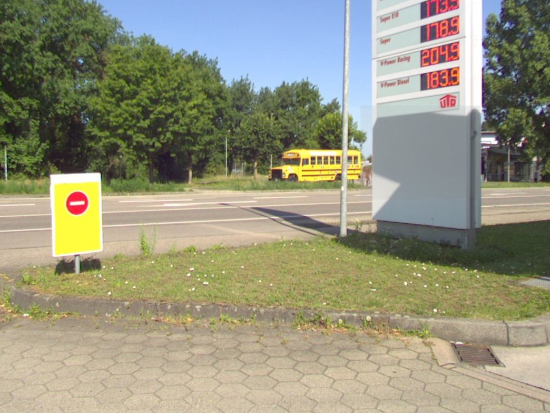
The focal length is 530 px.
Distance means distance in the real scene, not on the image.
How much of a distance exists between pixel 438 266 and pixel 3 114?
35.5 m

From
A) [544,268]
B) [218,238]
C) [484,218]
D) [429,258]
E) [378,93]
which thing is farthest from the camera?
[218,238]

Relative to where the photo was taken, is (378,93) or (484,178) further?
(378,93)

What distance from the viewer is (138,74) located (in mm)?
30950

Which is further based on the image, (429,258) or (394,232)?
(394,232)

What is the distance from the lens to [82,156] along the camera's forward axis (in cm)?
4299

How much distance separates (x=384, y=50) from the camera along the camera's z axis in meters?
9.99

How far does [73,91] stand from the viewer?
117 feet

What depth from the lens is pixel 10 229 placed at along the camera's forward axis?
1110cm

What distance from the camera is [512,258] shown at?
868cm

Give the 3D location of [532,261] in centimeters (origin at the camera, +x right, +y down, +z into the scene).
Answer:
(377, 78, 828)

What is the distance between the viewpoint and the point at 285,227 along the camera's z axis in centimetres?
1348

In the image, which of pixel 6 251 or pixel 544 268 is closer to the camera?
pixel 544 268

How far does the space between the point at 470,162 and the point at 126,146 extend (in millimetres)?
25797

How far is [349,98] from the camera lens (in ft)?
34.6

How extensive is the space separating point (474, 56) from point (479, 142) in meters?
1.36

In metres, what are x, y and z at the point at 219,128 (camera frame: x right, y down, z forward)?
(-4.81, -6.53, 44.67)

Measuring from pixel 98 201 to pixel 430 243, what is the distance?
17.4 ft

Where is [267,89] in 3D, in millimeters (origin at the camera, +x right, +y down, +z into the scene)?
(-1110, -16073, 73761)

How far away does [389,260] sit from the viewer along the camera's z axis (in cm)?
822

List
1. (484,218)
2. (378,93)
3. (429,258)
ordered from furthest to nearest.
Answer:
1. (378,93)
2. (484,218)
3. (429,258)

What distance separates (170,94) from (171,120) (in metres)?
1.69

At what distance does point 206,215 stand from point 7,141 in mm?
28418
